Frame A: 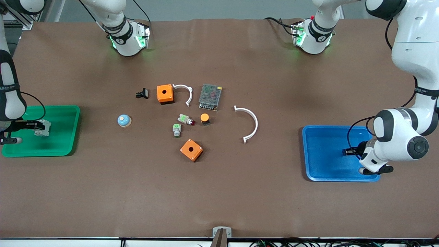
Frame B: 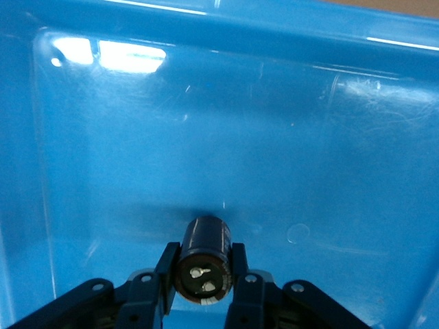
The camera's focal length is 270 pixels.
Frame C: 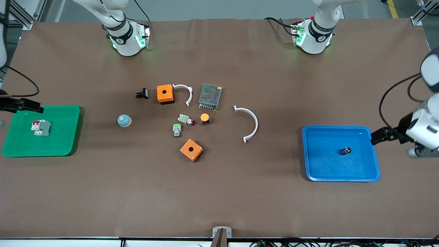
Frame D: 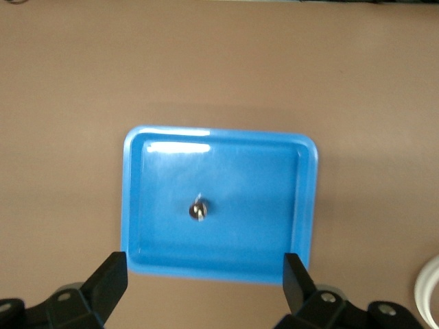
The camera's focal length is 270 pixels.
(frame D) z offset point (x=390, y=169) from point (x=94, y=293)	36.0 centimeters
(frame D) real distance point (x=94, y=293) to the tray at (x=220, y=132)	35.6 centimeters
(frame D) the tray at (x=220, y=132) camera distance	44.8 centimeters
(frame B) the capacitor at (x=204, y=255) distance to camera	12.4 centimeters
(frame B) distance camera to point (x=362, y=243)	19.0 centimeters
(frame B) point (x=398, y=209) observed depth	18.0 centimeters
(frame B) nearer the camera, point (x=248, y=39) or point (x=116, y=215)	point (x=248, y=39)
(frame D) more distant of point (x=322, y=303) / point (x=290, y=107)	point (x=290, y=107)
